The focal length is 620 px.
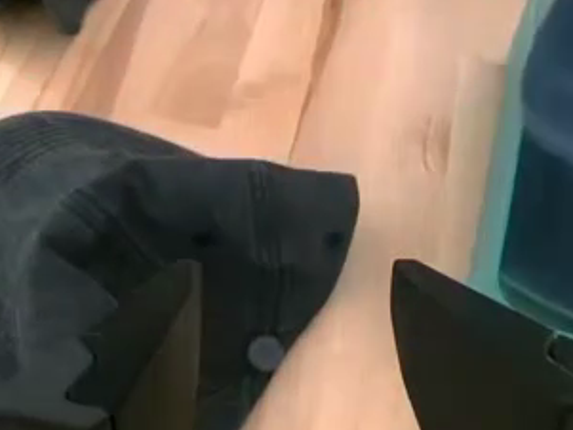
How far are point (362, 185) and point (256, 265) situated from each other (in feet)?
0.317

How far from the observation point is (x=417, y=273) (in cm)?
9.9

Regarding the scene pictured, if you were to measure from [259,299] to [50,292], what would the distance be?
100mm

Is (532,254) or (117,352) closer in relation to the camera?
(117,352)

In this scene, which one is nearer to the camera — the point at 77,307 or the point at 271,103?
the point at 77,307

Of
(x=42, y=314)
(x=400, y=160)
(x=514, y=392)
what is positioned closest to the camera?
(x=514, y=392)

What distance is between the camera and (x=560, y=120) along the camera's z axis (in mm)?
253

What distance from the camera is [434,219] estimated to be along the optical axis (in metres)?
0.362

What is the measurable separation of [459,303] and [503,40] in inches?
15.69

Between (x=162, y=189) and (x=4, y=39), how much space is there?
0.653 feet

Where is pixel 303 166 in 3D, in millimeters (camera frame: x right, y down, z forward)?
(9, -29, 371)

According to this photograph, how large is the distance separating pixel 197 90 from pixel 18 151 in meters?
0.123

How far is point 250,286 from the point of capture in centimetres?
30.7

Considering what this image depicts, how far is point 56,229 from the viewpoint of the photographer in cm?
27.5

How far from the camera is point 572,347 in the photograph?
7.5 centimetres

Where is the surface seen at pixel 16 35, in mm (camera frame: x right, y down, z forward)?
(-184, -122, 399)

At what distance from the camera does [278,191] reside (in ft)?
0.976

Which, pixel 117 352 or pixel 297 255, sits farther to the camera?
pixel 297 255

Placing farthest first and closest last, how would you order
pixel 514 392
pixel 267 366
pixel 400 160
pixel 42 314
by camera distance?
pixel 400 160 → pixel 267 366 → pixel 42 314 → pixel 514 392

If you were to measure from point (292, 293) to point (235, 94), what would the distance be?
0.148 m

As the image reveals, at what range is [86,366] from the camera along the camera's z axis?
6.7cm

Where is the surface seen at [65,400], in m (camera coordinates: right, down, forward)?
(-0.022, 0.018, 0.060)

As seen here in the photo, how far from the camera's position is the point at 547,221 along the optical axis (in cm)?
28.3
